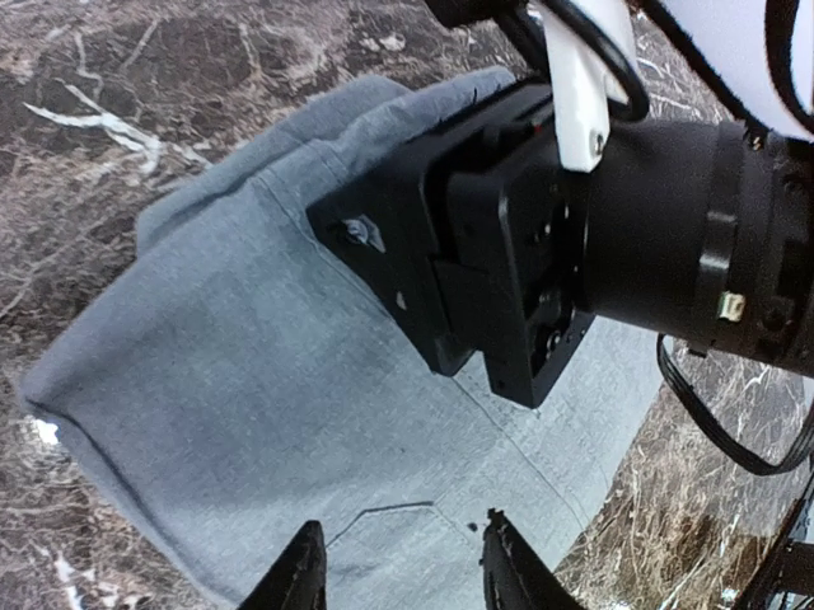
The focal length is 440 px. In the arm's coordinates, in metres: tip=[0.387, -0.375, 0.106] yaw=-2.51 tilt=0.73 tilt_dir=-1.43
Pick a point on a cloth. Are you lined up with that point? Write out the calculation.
Cloth: at (238, 394)
Going straight down, the gripper lands at: (335, 486)
Error right in the picture ≈ -0.036 m
Error up in the picture ≈ 0.034 m
Picture right, in the arm's axes = (cos(yaw), sin(yaw)) = (cos(-2.51), sin(-2.51)) = (-0.807, -0.590)
Picture up, in the arm's axes = (-sin(yaw), cos(yaw)) = (0.590, -0.807)
Move = error right · picture right + error up · picture up = -0.036 · (-0.807, -0.590) + 0.034 · (0.590, -0.807) = (0.049, -0.006) m
Target = tip + move = (0.387, -0.375) + (0.049, -0.006) = (0.436, -0.381) m
Distance to move = √(0.049² + (-0.006)²) = 0.049 m
Lined up (within 0.02 m)? 0.049 ≥ 0.02, so no
